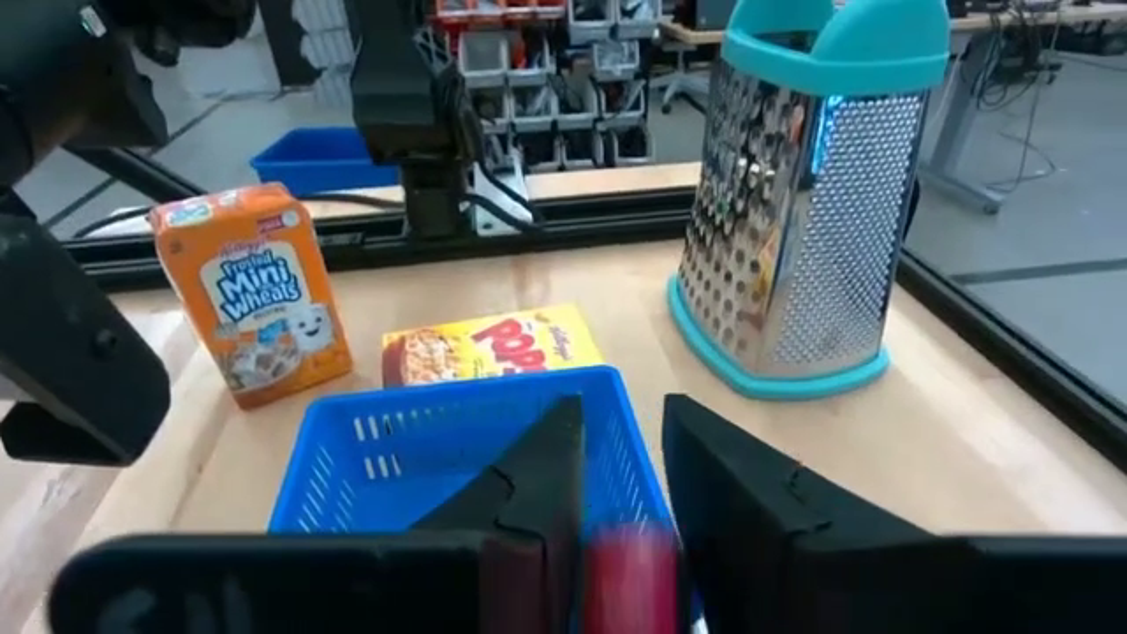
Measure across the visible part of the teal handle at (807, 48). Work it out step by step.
True span: about 11.2 cm
Endpoints: (722, 48), (948, 48)
Apparent span = 948 - 722 = 226 px
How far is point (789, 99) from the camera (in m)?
0.280
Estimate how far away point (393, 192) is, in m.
0.617
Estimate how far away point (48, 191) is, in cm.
276.3
